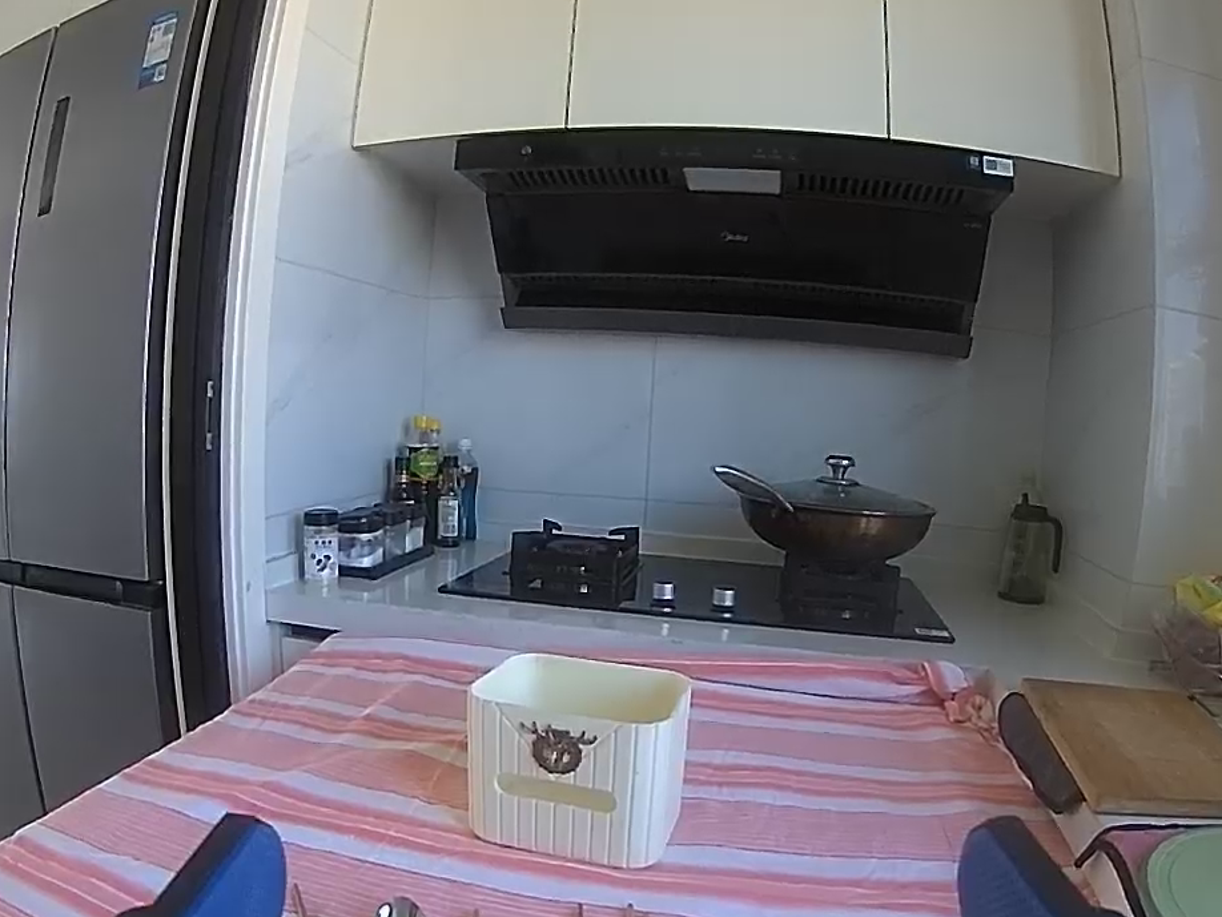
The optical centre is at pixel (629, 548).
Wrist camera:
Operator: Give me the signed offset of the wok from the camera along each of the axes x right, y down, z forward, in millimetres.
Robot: (310, -74, 1147)
